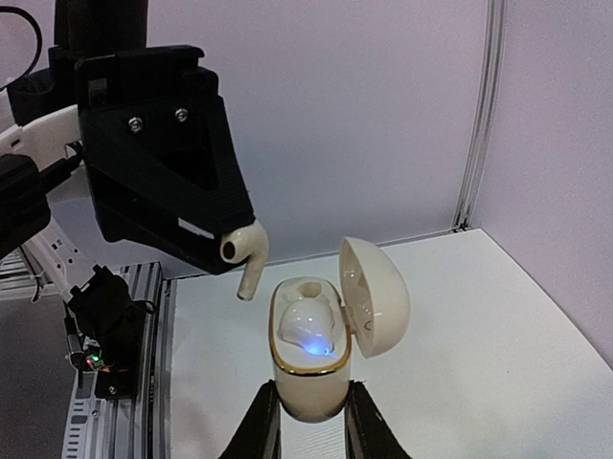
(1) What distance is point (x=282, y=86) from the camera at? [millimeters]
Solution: around 522 millimeters
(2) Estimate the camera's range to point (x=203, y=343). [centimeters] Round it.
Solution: around 48 centimeters
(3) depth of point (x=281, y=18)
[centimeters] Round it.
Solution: around 46 centimeters
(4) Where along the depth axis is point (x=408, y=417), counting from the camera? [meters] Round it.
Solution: around 0.37 meters
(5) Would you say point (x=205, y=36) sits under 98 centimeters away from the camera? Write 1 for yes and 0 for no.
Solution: 1
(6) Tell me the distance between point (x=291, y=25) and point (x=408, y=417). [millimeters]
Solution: around 614 millimeters
